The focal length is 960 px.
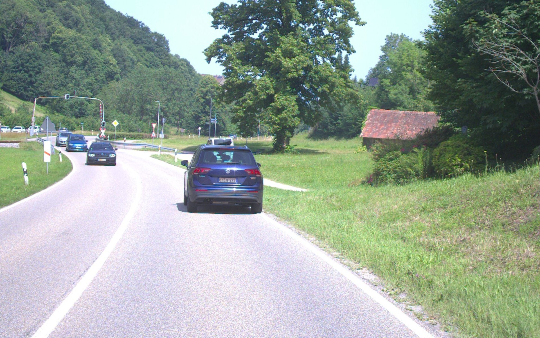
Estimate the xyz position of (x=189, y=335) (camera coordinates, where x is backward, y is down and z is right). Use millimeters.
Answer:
(-7942, 1386, -648)

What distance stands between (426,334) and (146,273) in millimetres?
4657

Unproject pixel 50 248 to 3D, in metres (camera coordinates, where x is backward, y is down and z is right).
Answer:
(-14.59, 1.25, -3.30)

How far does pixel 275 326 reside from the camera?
8440 millimetres

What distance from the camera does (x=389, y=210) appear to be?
59.2 feet

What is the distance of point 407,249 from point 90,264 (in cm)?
429

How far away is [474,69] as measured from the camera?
92.8 feet

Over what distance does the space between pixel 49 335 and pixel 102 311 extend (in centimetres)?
124

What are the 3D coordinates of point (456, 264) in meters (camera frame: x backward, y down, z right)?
(-11.50, 1.17, 2.25)

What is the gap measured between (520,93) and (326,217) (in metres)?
10.7

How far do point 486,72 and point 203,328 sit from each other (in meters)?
22.0

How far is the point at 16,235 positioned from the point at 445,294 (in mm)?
8922

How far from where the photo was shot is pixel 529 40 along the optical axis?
26.0 m

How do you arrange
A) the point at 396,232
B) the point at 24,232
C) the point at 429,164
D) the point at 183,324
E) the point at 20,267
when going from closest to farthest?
the point at 183,324 < the point at 20,267 < the point at 396,232 < the point at 24,232 < the point at 429,164

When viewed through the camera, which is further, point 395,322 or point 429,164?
point 429,164

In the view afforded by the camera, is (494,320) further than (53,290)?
No

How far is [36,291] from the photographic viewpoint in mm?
10340

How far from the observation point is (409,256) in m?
12.4

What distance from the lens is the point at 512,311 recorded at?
8.44 meters

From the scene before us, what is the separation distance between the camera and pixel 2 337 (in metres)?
7.73

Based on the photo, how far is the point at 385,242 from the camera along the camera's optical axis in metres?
14.5

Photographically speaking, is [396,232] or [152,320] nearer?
[152,320]

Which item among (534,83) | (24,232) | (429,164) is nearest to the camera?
(24,232)
